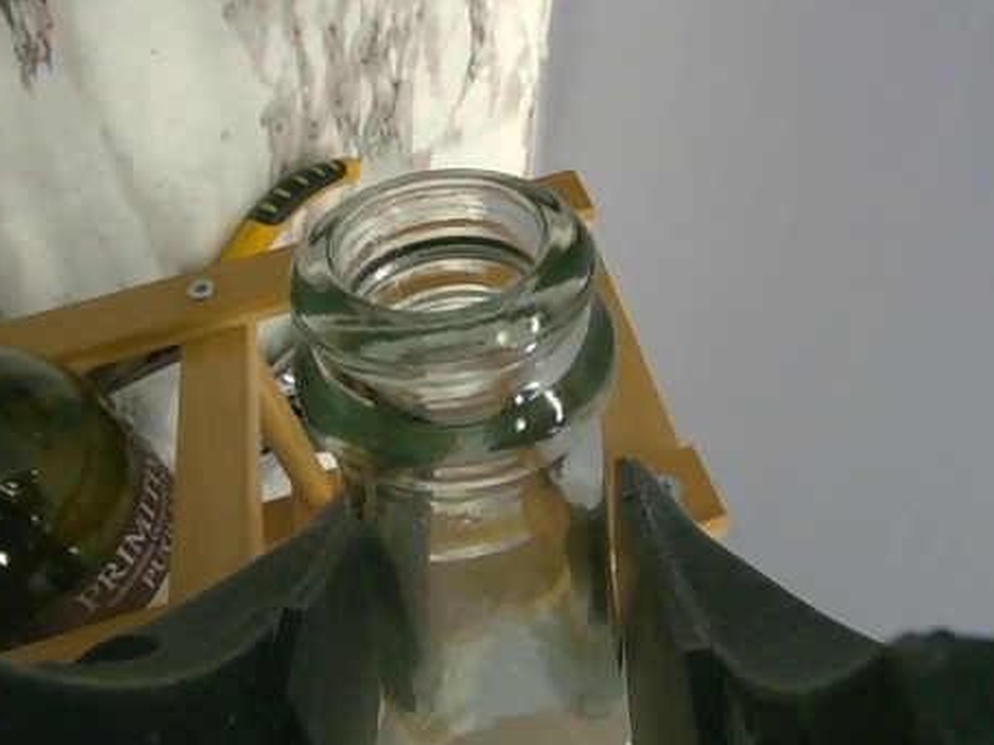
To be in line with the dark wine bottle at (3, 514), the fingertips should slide 11.1cm to the left.
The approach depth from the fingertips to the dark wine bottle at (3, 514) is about 1.1cm.
